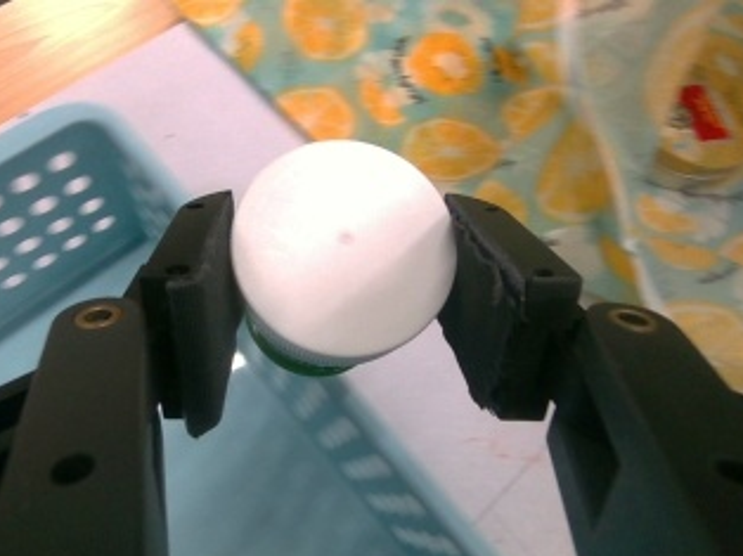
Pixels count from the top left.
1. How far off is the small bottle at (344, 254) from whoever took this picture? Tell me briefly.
Approximately 8.2 centimetres.
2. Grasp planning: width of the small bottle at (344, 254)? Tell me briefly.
The small bottle at (344, 254): about 3.7 centimetres.
